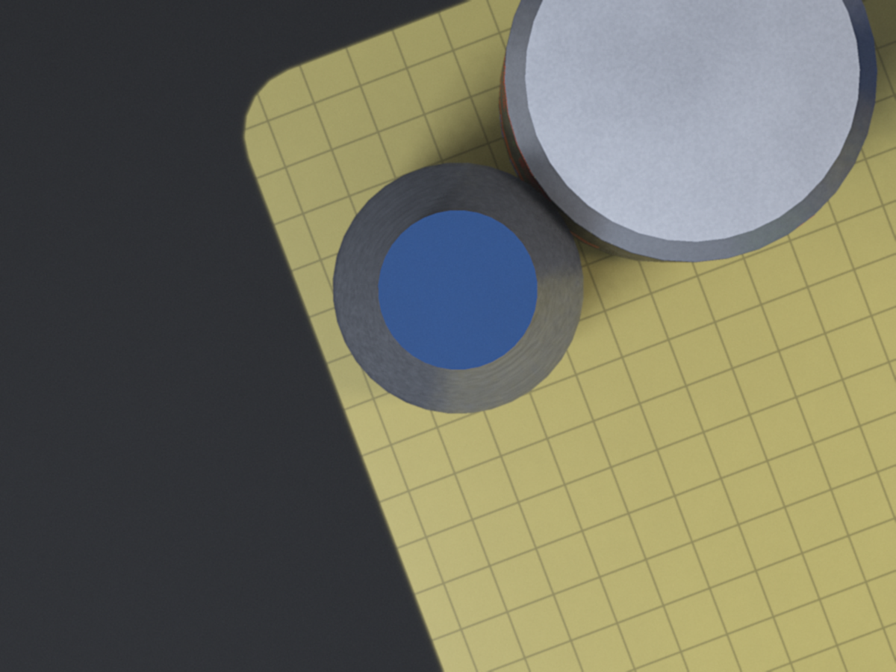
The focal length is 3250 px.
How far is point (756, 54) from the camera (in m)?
0.641
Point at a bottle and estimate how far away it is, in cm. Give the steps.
Position in the image: (458, 287)
Edge pixels: (458, 163), (458, 413)
Span in the image = 413 - 163 = 250 px
Physical span ≈ 5.0 cm
Depth = focal length · physical span / span in the image = 3250 · 5.0 / 250 = 65.0 cm
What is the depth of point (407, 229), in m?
0.611
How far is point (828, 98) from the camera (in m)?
0.641
